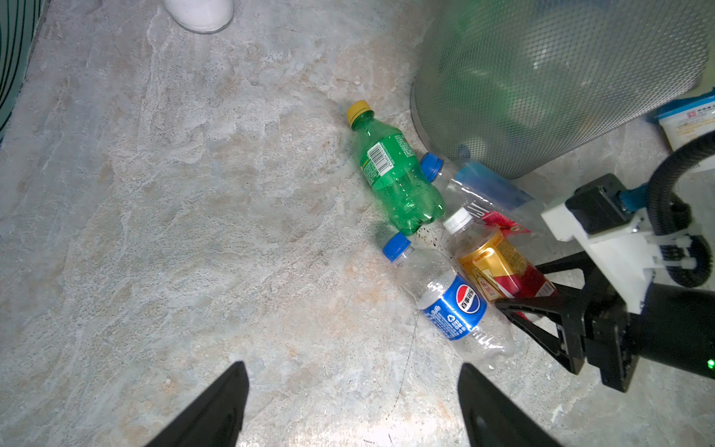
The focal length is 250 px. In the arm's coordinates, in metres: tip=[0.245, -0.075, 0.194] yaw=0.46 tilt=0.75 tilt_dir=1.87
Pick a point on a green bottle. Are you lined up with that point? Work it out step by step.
Green bottle: at (413, 200)
Where the gripper would land if lowered vertically: (324, 330)
Gap right in the picture ~ 0.091 m
Gap up in the picture ~ 0.125 m
Picture right, in the arm's axes = (cos(yaw), sin(yaw)) = (cos(0.46), sin(0.46)) = (0.896, 0.444)
Picture up, in the arm's axes = (-sin(yaw), cos(yaw)) = (-0.444, 0.896)
Move = gap right * picture right + gap up * picture up = 0.091 * (0.896, 0.444) + 0.125 * (-0.444, 0.896) = (0.026, 0.152) m
New position = tip + move = (0.245, -0.075) + (0.026, 0.152) = (0.271, 0.077) m
Distance to move = sqrt(0.026**2 + 0.152**2) = 0.154 m
Lined up (within 0.02 m)? 0.154 >= 0.02, so no
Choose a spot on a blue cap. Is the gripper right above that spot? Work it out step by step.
Blue cap: at (398, 244)
Where the gripper would land if lowered vertically: (324, 330)
Gap right in the picture ~ 0.076 m
Gap up in the picture ~ 0.082 m
Picture right, in the arm's axes = (cos(yaw), sin(yaw)) = (cos(0.46), sin(0.46)) = (0.896, 0.444)
Picture up, in the arm's axes = (-sin(yaw), cos(yaw)) = (-0.444, 0.896)
Move = gap right * picture right + gap up * picture up = 0.076 * (0.896, 0.444) + 0.082 * (-0.444, 0.896) = (0.032, 0.107) m
New position = tip + move = (0.245, -0.075) + (0.032, 0.107) = (0.277, 0.032) m
Distance to move = sqrt(0.032**2 + 0.107**2) = 0.112 m
Lined up (within 0.02 m)? 0.112 >= 0.02, so no
